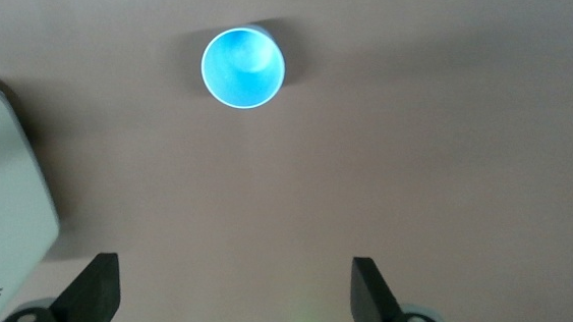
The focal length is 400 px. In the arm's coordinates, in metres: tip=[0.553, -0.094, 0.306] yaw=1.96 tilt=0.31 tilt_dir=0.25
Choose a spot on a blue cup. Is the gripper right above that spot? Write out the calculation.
Blue cup: pixel (242, 62)
Going straight down, the gripper lands at: (260, 95)
Offset right in the image ≈ -0.022 m
Offset up in the image ≈ 0.019 m
Image right, in the arm's axes = (cos(yaw), sin(yaw)) = (cos(1.96), sin(1.96)) = (-0.379, 0.925)
Image up, in the arm's axes = (-sin(yaw), cos(yaw)) = (-0.925, -0.379)
Move = offset right · image right + offset up · image up = -0.022 · (-0.379, 0.925) + 0.019 · (-0.925, -0.379) = (-0.009, -0.028) m
Goal = tip + move = (0.553, -0.094) + (-0.009, -0.028) = (0.544, -0.122) m
Length of the move = √((-0.009)² + (-0.028)²) = 0.029 m
Lined up (within 0.02 m)? 0.029 ≥ 0.02, so no
